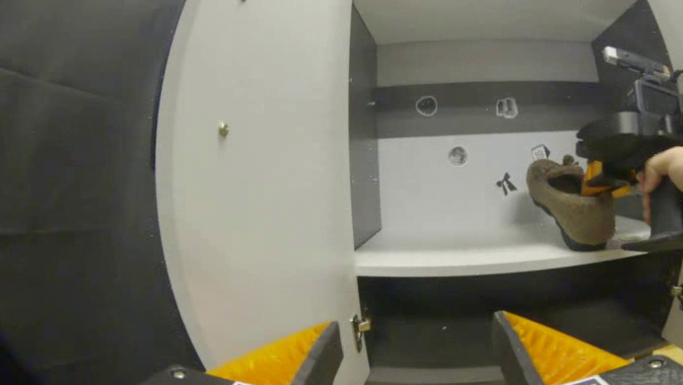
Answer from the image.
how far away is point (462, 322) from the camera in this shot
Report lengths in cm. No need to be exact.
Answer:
I'd say 49cm.
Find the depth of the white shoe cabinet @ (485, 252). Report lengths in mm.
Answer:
It's 403mm away.
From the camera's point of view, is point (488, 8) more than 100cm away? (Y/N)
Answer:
N
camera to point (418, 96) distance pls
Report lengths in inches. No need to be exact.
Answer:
It's 24in away.
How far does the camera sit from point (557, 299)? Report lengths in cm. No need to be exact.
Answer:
That's 48cm.
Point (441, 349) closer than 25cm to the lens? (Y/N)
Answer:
N
